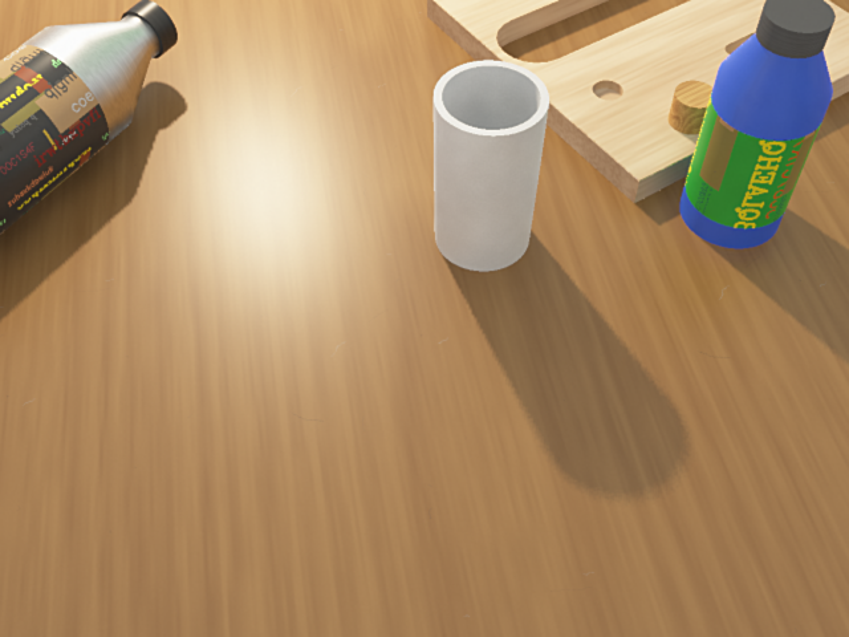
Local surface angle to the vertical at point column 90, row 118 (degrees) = 11
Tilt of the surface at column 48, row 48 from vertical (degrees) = 87
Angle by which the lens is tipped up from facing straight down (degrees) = 38
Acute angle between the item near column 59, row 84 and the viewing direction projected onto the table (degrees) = 31
